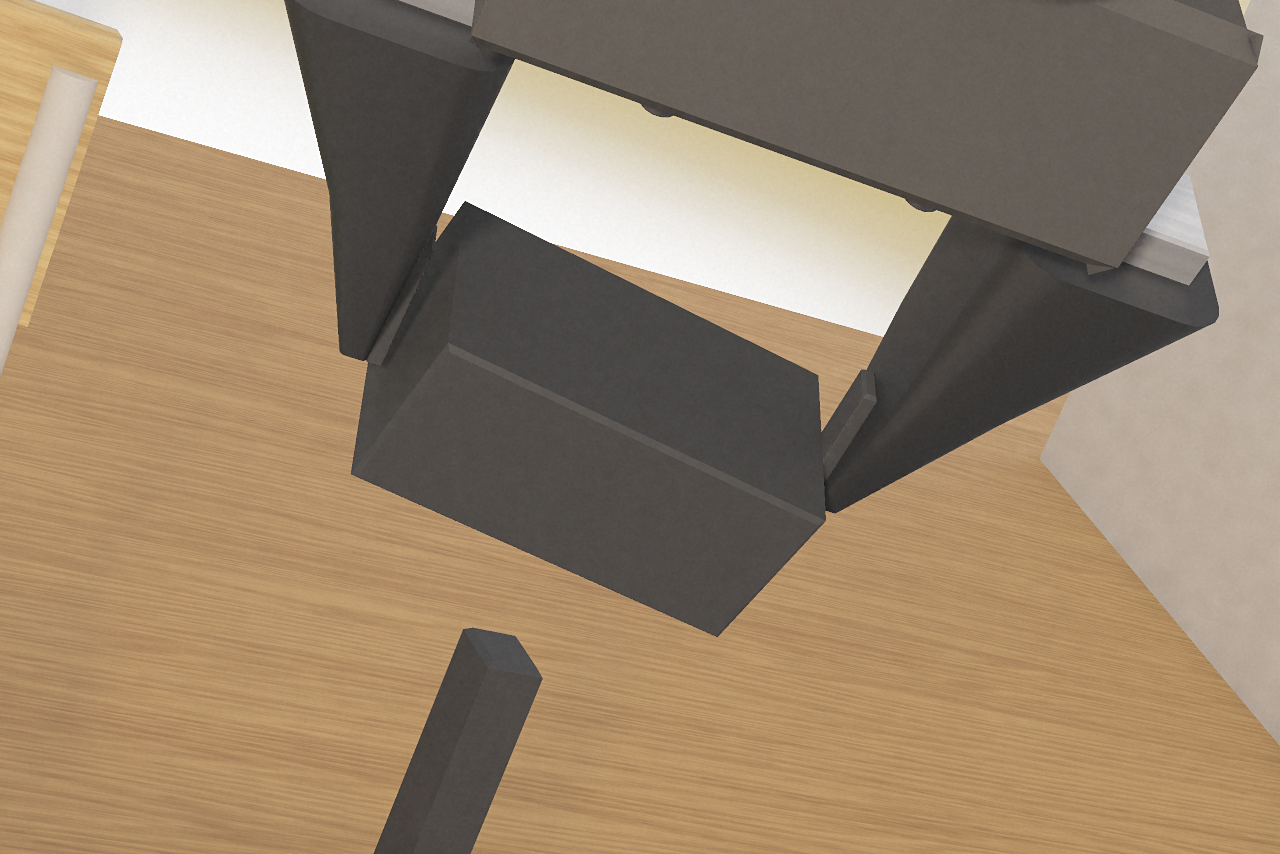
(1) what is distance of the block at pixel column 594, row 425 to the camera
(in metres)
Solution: 0.33
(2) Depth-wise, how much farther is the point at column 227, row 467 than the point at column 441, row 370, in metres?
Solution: 3.05
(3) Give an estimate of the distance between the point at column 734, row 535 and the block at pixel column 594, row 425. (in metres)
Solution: 0.03
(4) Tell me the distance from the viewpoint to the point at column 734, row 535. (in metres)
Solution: 0.34
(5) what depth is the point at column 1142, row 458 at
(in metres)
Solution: 4.78
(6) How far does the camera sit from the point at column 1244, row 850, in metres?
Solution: 3.50
